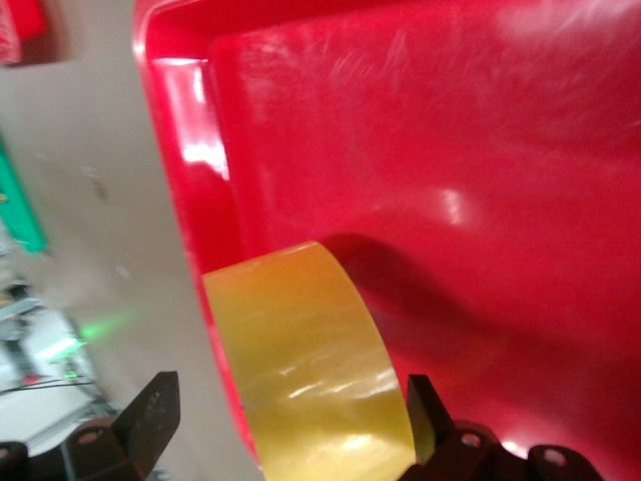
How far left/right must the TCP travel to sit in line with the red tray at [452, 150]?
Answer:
Taken left-right from the claw, the red tray at [452, 150] is located 5.4 centimeters right.
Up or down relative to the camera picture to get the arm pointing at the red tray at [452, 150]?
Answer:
Going by the hand-eye camera, the hand must shift toward the red tray at [452, 150] up.
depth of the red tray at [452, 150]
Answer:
In camera coordinates, the red tray at [452, 150] has a depth of 12.9 centimeters.
